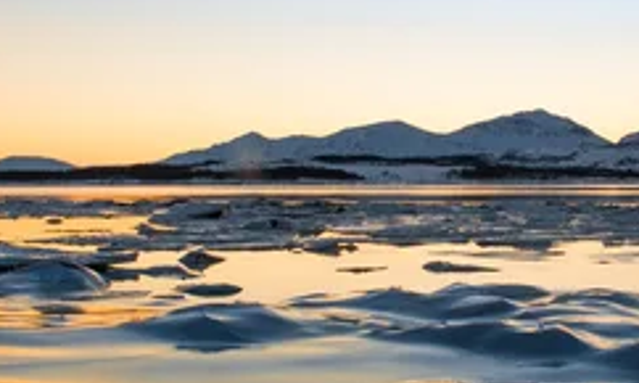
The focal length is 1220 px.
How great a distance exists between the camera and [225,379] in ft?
22.9

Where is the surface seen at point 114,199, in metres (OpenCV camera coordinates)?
(-8.17, 0.38, 51.43)

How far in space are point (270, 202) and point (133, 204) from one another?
16.0ft

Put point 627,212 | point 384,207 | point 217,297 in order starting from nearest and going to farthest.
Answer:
point 217,297 → point 627,212 → point 384,207

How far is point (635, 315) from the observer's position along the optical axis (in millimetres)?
9061

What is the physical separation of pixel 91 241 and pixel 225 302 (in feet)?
34.3

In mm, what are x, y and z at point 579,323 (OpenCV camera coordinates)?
(1839, 935, 8519)

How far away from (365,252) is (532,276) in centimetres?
485

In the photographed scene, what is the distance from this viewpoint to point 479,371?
698cm

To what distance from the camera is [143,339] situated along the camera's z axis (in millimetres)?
8641

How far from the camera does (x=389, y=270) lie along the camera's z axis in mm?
14135

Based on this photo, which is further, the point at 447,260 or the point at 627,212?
the point at 627,212

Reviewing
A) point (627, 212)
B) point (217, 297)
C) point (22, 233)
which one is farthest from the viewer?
point (627, 212)

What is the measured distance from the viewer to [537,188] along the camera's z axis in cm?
6151

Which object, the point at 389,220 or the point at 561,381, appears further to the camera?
the point at 389,220

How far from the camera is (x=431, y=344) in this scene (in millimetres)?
8016

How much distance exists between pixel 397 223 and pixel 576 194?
25.0 metres

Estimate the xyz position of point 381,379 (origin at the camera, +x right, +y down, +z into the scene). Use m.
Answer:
(0.34, 1.04, 6.79)

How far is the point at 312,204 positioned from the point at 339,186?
3384 centimetres

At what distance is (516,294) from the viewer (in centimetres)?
1057

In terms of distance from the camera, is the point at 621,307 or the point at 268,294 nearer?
the point at 621,307

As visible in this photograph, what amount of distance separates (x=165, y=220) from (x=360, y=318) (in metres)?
19.1

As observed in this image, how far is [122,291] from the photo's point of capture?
12169mm
